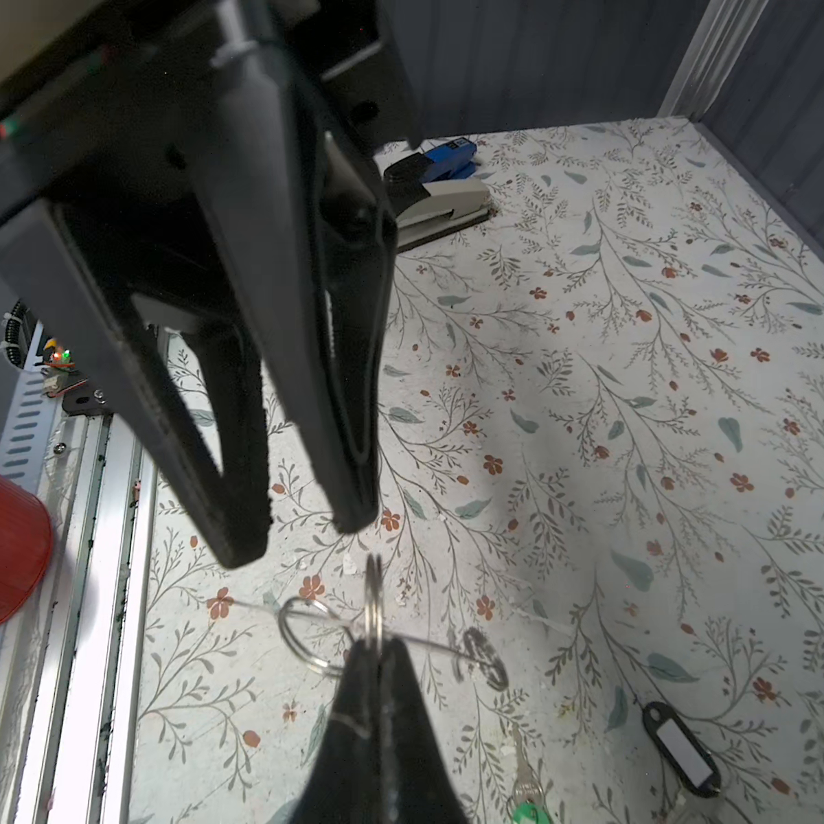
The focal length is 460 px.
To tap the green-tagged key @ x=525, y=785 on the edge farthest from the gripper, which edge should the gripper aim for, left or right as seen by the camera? right
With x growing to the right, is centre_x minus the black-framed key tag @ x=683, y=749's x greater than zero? no
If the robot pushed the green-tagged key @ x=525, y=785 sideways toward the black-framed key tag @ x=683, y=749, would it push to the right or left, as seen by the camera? right
